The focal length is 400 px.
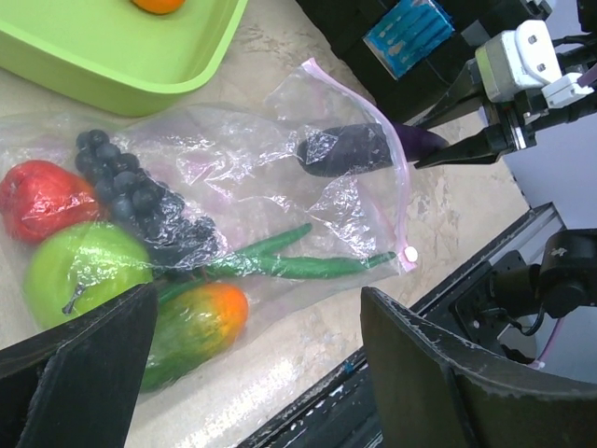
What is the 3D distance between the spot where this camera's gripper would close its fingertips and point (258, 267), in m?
0.177

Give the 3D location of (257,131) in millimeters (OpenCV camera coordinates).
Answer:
(-35, -78, 339)

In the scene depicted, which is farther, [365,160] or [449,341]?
[365,160]

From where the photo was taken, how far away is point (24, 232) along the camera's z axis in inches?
9.95

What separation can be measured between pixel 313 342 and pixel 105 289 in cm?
21.7

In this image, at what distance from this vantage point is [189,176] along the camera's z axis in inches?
11.53

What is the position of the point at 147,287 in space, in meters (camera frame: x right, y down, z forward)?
(-0.051, 0.022, 0.134)

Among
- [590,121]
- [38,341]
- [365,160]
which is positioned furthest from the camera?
[590,121]

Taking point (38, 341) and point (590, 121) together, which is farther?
point (590, 121)

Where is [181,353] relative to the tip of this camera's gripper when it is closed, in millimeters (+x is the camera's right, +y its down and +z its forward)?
(-65, 63, 122)

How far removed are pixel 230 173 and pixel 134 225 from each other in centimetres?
8.6

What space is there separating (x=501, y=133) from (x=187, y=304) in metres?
0.284

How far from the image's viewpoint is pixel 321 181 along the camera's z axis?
1.177 feet

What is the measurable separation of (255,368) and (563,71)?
13.88 inches

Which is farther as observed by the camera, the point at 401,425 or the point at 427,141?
the point at 427,141

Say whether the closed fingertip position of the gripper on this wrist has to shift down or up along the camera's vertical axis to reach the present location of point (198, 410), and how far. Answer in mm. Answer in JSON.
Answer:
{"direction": "down", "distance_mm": 124}

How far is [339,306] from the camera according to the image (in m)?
0.428

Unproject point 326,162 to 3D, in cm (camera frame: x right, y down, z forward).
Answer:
(2.4, -5.4, 35.6)

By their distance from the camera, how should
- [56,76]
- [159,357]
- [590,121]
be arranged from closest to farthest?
[159,357]
[56,76]
[590,121]

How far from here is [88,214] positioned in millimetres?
258

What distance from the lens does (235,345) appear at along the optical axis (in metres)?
0.348

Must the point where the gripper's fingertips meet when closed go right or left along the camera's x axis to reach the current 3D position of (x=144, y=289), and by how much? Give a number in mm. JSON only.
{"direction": "left", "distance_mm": 36}

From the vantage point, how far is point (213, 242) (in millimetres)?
294

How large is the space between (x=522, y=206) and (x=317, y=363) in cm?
51.9

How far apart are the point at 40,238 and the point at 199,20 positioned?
1.023 ft

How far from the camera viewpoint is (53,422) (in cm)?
7.6

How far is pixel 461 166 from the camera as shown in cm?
64.9
